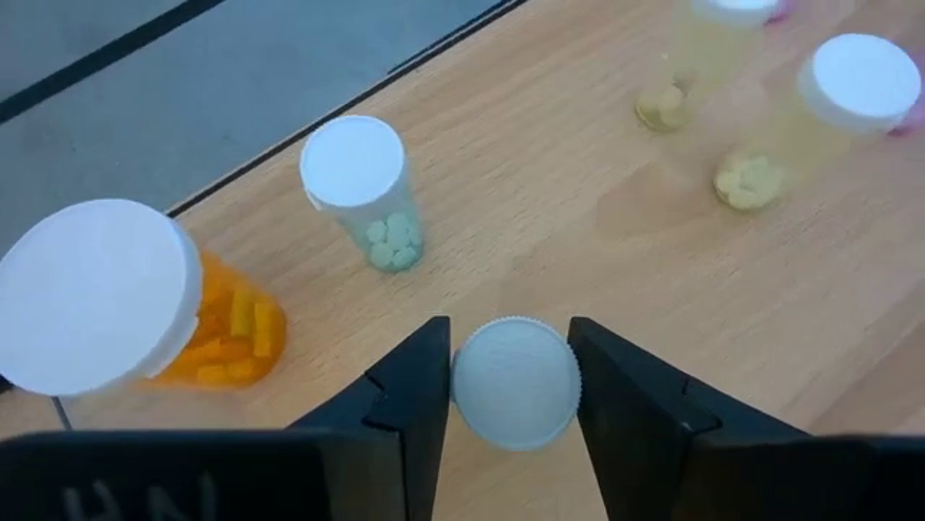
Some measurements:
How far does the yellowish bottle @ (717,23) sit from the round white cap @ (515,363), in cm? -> 11.6 cm
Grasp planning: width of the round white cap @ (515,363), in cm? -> 2.6 cm
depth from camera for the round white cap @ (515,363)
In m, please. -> 0.097 m
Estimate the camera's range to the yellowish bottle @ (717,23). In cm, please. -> 13.5 cm
